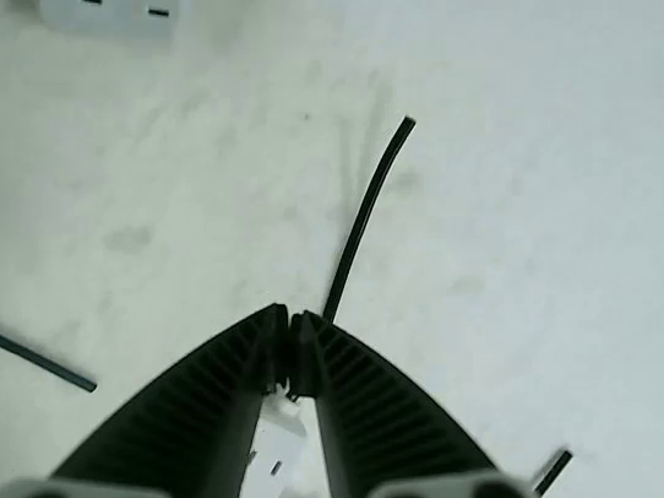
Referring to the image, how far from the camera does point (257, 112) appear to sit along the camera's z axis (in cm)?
23.3

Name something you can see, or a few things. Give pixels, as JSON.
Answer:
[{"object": "black cord", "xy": [368, 214]}]

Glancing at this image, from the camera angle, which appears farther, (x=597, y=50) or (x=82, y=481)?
(x=597, y=50)

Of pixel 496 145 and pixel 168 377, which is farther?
pixel 496 145

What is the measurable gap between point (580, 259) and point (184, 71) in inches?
8.32

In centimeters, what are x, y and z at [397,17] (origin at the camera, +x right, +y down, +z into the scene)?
(2.8, -10.0, 24.4)

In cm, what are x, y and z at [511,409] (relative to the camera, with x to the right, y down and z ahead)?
(9.2, 8.2, 29.2)

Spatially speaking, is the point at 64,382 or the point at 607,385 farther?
the point at 607,385

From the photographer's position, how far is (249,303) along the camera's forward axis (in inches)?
9.59

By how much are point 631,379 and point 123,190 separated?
0.279 m

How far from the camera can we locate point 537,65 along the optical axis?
26.7 cm

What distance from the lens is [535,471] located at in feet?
0.998

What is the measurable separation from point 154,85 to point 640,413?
0.996ft

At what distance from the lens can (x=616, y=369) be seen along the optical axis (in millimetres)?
308

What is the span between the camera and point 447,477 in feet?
0.266

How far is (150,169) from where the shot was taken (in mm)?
223

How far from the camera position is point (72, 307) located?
222mm

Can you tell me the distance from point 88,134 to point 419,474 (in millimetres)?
187
